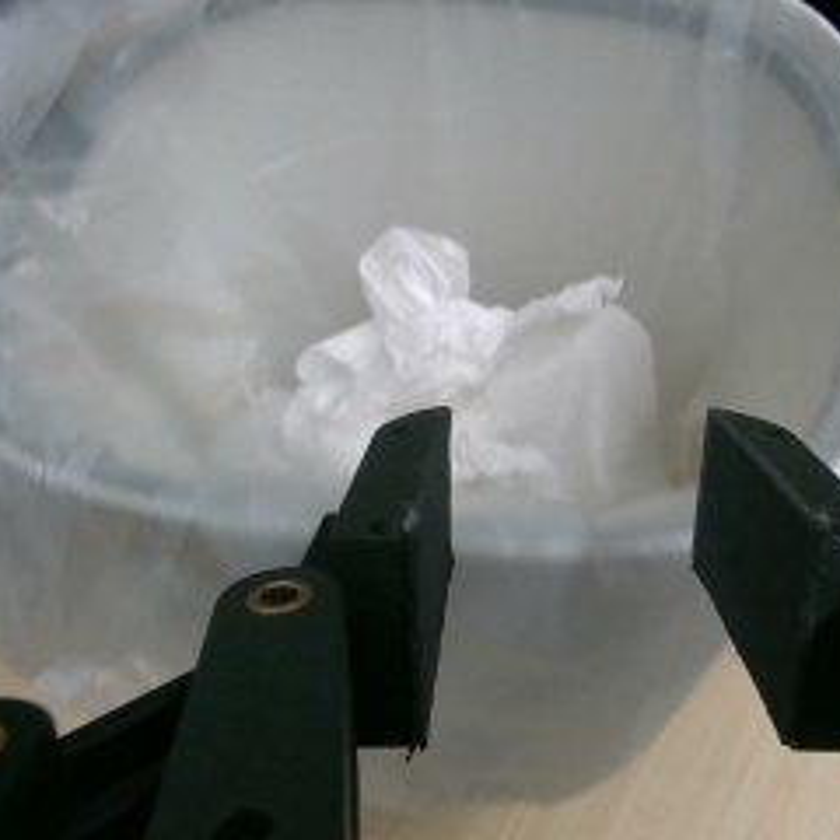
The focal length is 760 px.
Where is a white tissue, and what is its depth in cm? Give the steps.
Location: (540, 372)
Opposite edges: (318, 345), (651, 386)
Size in the image = √((651 − 318)² + (386 − 345)²) = 336 px
Real size ≈ 11.9 cm
Depth = focal length × real size ÷ size in the image = 760 × 11.9 ÷ 336 = 26.9 cm
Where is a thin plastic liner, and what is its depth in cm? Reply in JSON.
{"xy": [148, 162], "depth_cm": 20.4}
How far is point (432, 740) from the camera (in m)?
0.160
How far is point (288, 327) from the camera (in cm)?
27.5
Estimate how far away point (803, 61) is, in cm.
19.5
